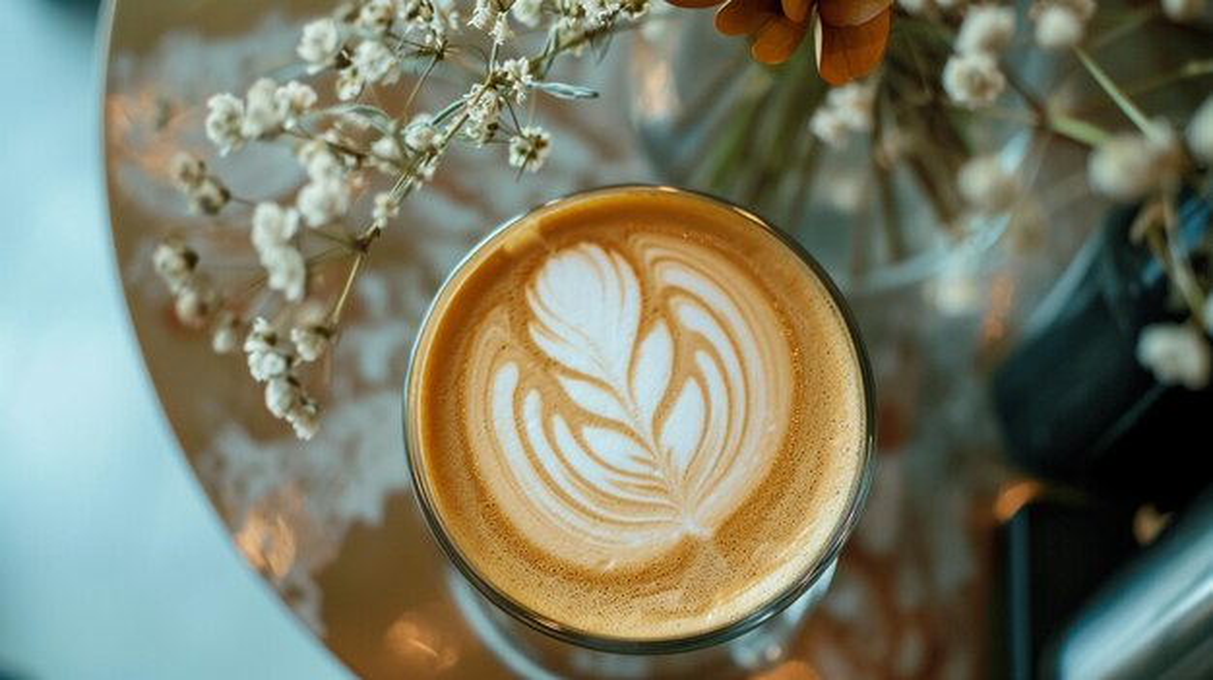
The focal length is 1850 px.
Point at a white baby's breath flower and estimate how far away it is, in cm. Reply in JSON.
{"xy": [1134, 163], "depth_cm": 27.0}
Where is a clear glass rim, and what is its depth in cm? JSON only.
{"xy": [663, 642], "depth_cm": 34.7}
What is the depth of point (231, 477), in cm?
40.5
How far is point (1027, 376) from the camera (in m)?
0.402
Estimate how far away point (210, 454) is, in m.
0.406
